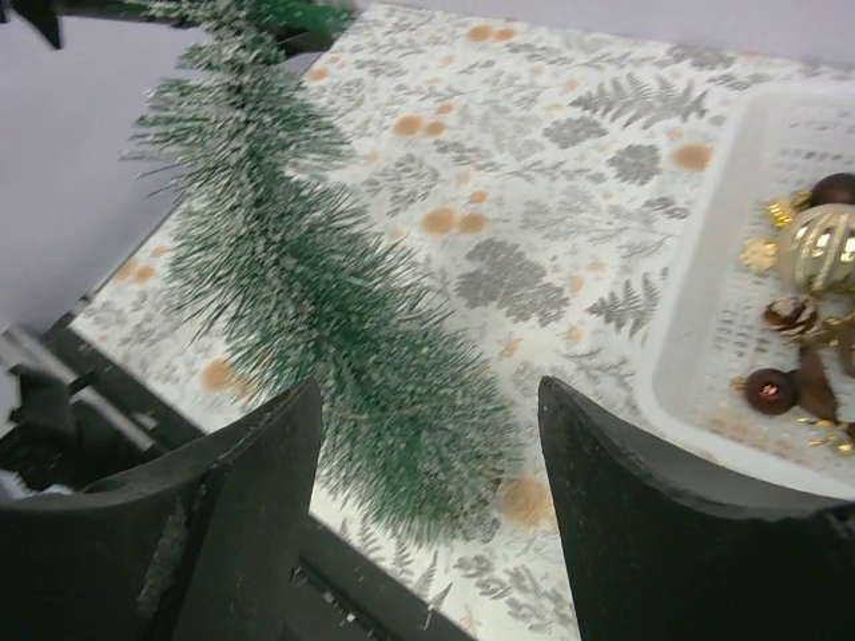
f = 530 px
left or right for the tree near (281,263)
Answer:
Left.
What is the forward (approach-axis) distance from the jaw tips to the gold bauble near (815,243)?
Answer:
Around 0.233 metres.
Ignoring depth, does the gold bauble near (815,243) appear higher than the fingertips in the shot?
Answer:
Yes.
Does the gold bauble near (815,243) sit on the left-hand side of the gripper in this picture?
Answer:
No.
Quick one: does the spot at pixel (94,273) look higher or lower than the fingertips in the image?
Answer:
Higher.
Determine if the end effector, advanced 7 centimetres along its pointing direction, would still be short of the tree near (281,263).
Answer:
Yes.
